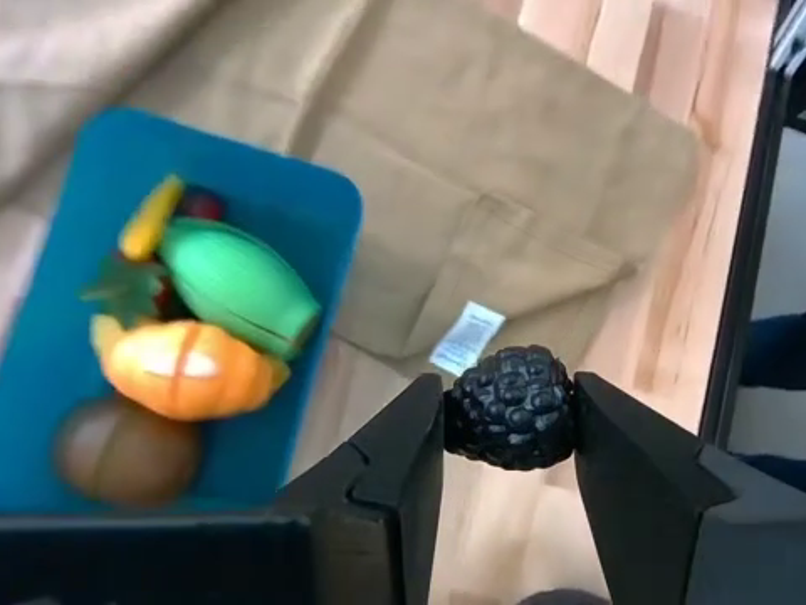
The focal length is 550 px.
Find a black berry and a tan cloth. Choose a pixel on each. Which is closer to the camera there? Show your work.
Black berry: at (509, 404), depth ≈ 10.0 cm
Tan cloth: at (481, 202), depth ≈ 33.3 cm
Compare the depths: 10.0 < 33.3
Closer to the camera: black berry
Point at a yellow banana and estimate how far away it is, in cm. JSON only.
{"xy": [153, 220], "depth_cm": 26.4}
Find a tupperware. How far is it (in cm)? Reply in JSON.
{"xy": [10, 439], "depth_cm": 23.5}
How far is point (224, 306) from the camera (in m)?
0.258
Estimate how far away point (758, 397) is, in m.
1.239
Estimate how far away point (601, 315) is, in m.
0.340
